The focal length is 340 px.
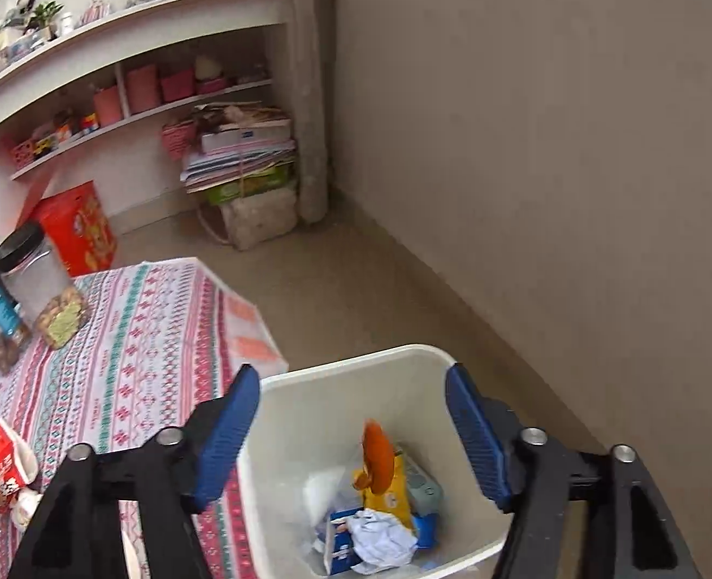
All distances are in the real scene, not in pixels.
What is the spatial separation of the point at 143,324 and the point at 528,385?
2.036ft

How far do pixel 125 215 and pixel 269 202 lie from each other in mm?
671

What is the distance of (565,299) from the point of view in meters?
0.419

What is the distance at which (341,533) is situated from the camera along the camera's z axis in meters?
0.336

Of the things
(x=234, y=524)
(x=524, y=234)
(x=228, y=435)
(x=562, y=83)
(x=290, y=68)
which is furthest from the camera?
(x=290, y=68)

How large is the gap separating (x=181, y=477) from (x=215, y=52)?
1159 mm

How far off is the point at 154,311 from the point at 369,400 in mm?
300

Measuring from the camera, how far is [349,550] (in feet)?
1.089

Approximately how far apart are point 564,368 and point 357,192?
70.6 centimetres

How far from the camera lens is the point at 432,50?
18.67 inches

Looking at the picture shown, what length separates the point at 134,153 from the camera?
3.103 feet

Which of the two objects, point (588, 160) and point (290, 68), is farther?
point (290, 68)

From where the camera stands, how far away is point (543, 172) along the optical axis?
39.1 centimetres

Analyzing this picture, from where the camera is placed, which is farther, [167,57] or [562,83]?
[167,57]

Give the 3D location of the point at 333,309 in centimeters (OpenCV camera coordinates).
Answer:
(-5.2, 4.5, 76.6)

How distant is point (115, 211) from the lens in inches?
40.10

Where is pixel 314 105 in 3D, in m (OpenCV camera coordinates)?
(-0.107, -0.478, 0.772)

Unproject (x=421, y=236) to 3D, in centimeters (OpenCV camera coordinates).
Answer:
(14.3, -11.5, 71.8)

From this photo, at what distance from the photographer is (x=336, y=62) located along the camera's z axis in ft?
2.505

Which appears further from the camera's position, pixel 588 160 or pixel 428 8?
pixel 428 8

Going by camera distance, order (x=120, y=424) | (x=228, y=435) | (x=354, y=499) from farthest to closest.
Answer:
(x=354, y=499) → (x=120, y=424) → (x=228, y=435)

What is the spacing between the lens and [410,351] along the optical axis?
13.48 inches

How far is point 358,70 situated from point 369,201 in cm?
35.3
